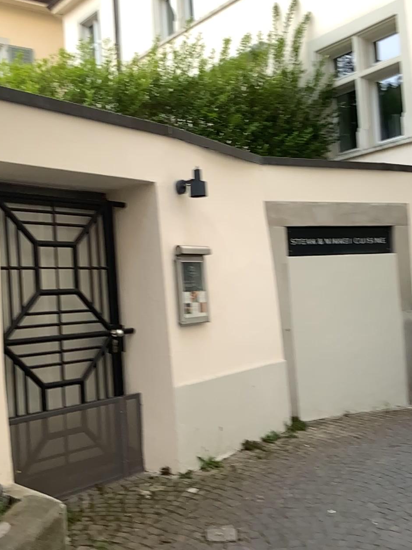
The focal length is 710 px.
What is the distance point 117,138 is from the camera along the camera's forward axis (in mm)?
4819

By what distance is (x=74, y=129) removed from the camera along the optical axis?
14.7 feet

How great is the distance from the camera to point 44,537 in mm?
3167

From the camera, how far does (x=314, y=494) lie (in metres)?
4.50

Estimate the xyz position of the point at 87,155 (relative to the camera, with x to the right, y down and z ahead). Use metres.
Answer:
(-0.77, -0.77, 4.56)

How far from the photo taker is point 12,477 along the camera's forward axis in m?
3.92

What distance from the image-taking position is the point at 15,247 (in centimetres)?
460

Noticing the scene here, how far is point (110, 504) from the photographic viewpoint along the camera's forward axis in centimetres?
440

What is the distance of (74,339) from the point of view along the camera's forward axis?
196 inches

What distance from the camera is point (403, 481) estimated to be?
465 centimetres
